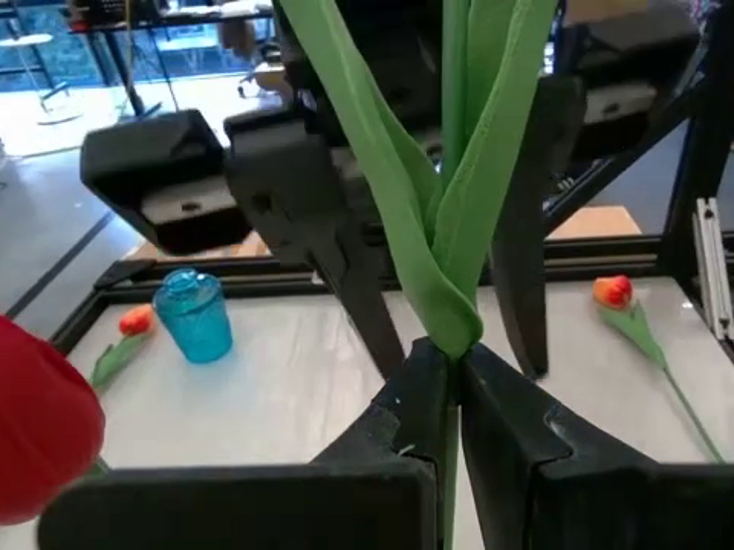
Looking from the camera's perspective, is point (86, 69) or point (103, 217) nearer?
point (103, 217)

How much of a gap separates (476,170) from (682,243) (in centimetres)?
55.4

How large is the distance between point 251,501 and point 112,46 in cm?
498.8

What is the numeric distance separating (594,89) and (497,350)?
1.289 ft

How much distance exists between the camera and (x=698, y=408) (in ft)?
1.359

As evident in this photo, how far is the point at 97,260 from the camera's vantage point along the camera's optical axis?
8.375 feet

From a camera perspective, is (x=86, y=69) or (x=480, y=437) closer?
(x=480, y=437)

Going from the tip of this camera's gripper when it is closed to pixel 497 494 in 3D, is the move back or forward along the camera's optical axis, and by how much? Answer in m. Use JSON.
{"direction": "back", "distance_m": 0.037}

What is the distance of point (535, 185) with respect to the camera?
0.128m

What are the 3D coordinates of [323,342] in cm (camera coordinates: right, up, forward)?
(-4.7, -7.6, 55.8)

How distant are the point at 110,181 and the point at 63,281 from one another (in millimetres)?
2631

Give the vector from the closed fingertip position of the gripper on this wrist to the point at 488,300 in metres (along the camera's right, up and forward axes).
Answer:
(0.126, -0.010, 0.471)

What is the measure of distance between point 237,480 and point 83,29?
4.725m

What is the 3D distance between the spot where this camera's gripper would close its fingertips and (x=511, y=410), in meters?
0.037

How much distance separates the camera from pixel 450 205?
0.101m

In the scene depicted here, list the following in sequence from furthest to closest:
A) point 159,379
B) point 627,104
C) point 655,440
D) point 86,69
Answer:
1. point 86,69
2. point 159,379
3. point 655,440
4. point 627,104

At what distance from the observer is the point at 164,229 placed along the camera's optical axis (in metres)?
0.172

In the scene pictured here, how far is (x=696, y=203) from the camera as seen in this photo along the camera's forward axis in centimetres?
51.0

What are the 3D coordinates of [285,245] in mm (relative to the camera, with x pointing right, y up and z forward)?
(-24, 9, 148)

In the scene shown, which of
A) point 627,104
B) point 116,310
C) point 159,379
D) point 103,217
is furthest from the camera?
point 103,217

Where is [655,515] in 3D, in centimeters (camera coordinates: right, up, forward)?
(2.1, -1.8, 3.4)

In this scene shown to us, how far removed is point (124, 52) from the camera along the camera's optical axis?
4.340 m

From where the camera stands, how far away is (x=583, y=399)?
0.442m

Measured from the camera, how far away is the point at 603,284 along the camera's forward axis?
0.534 m

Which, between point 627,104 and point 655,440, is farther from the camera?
point 655,440

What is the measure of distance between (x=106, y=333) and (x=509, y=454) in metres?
0.650

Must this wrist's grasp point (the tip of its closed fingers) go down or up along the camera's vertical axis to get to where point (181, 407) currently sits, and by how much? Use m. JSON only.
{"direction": "down", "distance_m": 0.112}
